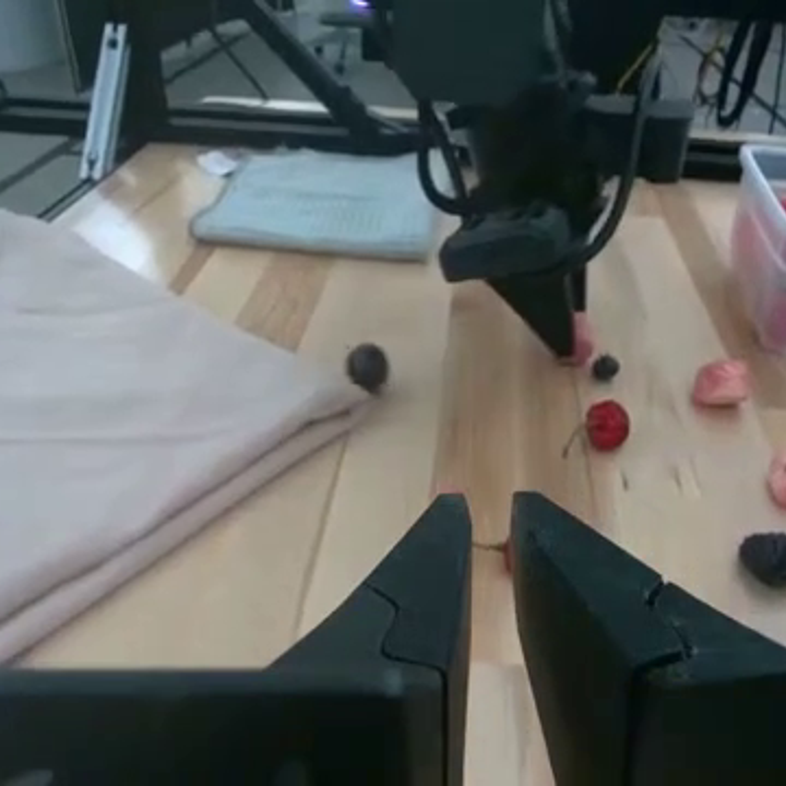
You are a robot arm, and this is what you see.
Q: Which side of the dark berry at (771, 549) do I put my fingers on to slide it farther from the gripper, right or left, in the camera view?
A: left
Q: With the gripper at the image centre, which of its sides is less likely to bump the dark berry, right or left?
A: left
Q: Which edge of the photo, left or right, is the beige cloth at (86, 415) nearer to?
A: left
